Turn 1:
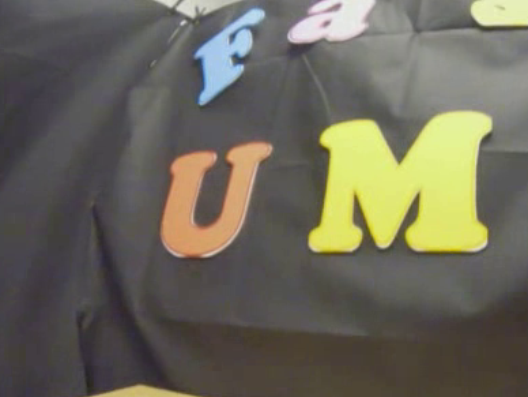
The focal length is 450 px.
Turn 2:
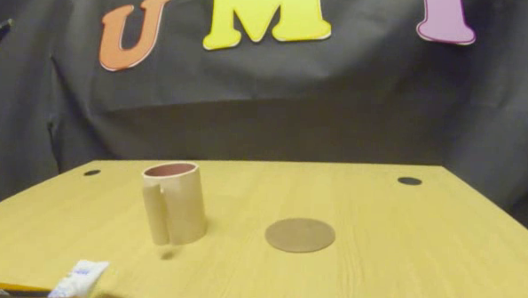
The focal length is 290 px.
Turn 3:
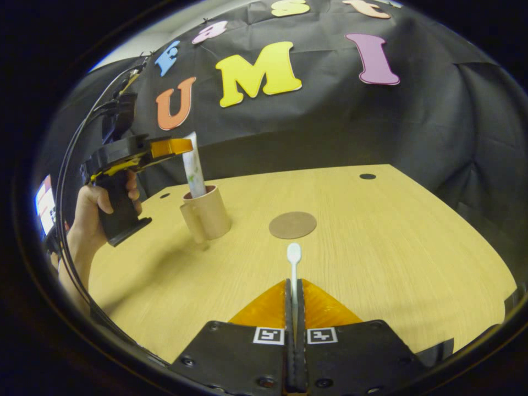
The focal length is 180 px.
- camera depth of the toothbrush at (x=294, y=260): 5.3 inches.
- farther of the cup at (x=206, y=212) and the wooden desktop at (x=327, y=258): The cup.
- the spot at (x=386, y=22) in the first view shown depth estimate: 40.9 inches.
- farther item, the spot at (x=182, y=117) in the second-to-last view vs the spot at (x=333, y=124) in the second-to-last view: The spot at (x=182, y=117) in the second-to-last view.
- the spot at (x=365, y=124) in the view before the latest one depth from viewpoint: 25.3 inches.
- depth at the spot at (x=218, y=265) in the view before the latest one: 10.3 inches.
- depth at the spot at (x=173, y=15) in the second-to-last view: 30.6 inches.
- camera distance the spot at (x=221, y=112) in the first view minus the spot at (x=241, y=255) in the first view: 11.3 inches.
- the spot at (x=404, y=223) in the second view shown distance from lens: 12.8 inches.
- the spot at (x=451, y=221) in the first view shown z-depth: 27.3 inches.
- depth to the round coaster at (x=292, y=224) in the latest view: 11.7 inches.
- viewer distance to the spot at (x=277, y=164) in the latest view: 26.2 inches.
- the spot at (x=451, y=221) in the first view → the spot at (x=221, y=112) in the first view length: 30.7 inches.
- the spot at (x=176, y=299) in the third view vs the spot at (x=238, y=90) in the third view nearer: The spot at (x=176, y=299) in the third view.
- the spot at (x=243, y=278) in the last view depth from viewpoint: 7.9 inches.
